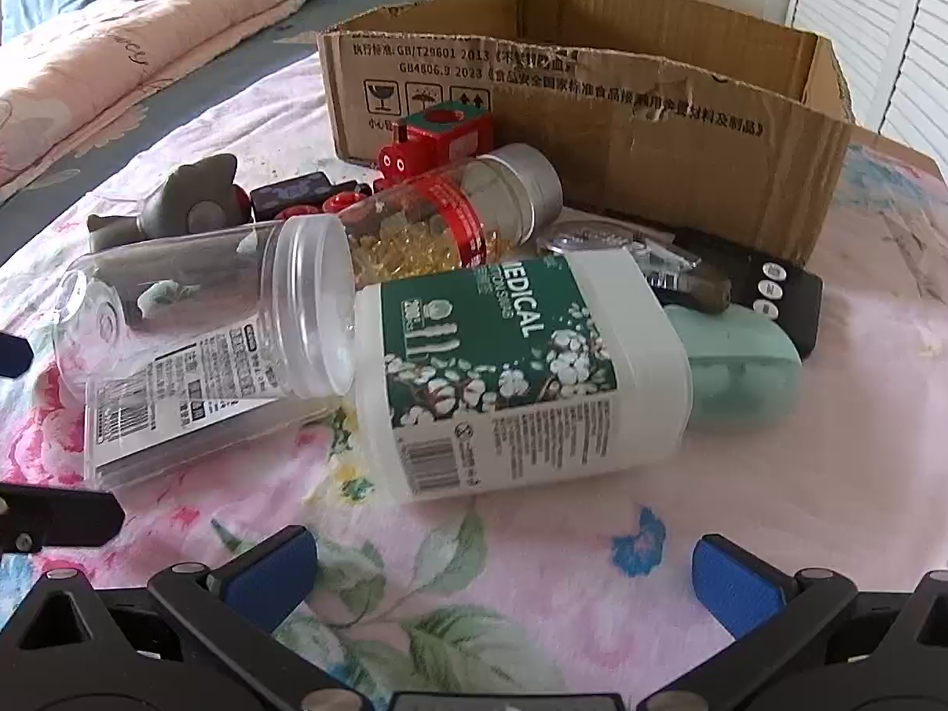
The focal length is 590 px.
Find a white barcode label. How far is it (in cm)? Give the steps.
Location: (428, 462)
Opposite edges: (405, 470), (456, 460)
Size in the image = √((456 − 405)² + (470 − 460)²) = 52 px
True size ≈ 1.3 cm
Depth = focal length × true size ÷ size in the image = 590 × 1.3 ÷ 52 = 14.8 cm
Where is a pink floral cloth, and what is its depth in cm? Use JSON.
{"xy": [912, 458], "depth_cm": 17.1}
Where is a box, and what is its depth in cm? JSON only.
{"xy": [672, 111], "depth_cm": 21.0}
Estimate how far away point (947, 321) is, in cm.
21.9
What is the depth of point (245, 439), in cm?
17.5
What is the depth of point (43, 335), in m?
0.209
